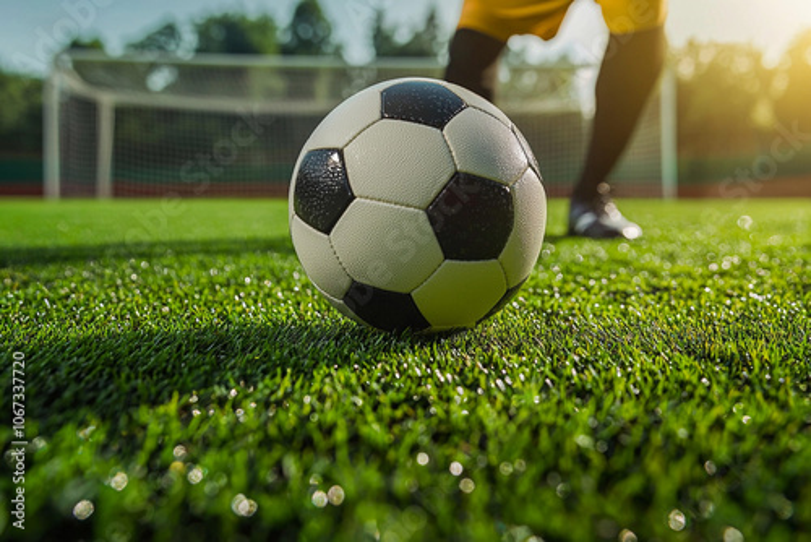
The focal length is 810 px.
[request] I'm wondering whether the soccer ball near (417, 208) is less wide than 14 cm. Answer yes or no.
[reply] No
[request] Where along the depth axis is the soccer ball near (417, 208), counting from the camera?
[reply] 68.5 cm
